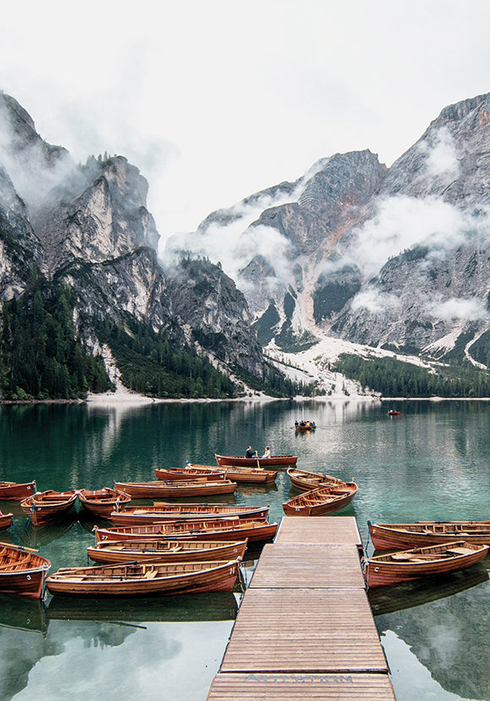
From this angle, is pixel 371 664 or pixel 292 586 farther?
pixel 292 586

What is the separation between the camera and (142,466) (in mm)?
82858

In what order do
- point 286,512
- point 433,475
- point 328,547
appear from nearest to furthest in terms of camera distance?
point 328,547 < point 286,512 < point 433,475

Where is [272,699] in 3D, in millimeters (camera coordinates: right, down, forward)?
(982, 10550, 19994)

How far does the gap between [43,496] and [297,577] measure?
94.4 feet

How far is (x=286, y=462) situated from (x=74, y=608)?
48.7 m

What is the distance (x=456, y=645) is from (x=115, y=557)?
66.1 feet

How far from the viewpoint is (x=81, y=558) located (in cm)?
4332

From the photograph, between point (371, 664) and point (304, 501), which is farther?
point (304, 501)

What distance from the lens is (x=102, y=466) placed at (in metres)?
82.8

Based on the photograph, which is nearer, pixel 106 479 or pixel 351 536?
pixel 351 536

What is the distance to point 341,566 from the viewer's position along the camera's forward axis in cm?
3474

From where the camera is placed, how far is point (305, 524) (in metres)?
45.7

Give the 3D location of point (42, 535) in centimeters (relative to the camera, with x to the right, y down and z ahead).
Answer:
(-1525, 1399, 5011)

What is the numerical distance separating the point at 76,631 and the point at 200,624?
586cm

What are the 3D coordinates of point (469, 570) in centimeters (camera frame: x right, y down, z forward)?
(1418, 1367, 3843)

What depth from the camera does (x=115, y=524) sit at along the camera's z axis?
4870cm

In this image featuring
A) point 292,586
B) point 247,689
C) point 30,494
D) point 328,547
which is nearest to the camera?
point 247,689

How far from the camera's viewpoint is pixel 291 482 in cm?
6988

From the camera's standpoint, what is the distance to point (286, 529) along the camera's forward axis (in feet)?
144

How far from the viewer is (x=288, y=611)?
2808cm

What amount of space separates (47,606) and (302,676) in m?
18.2

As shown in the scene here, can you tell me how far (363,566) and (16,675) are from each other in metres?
18.4
